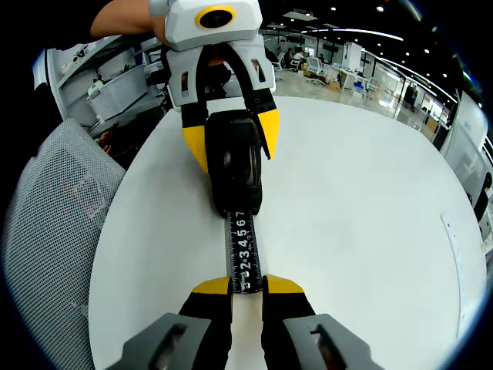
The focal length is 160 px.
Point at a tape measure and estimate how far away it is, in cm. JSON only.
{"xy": [245, 273], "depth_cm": 11.6}
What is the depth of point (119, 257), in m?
0.131
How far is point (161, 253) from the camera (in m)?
0.138
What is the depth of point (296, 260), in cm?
13.2
